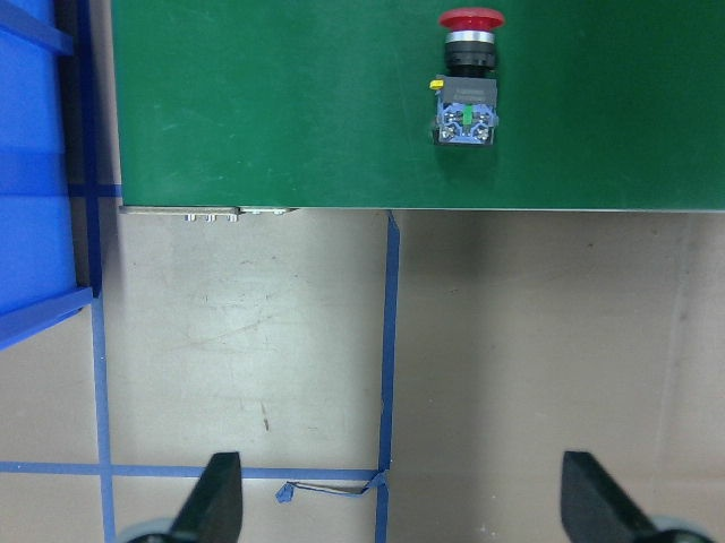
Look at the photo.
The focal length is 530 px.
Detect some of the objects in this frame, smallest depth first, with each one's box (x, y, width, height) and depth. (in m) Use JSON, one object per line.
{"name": "red emergency stop button", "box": [438, 7, 67, 25], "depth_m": 0.317}
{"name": "green board", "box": [113, 0, 612, 210], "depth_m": 0.342}
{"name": "blue plastic bin", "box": [0, 0, 91, 348], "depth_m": 0.369}

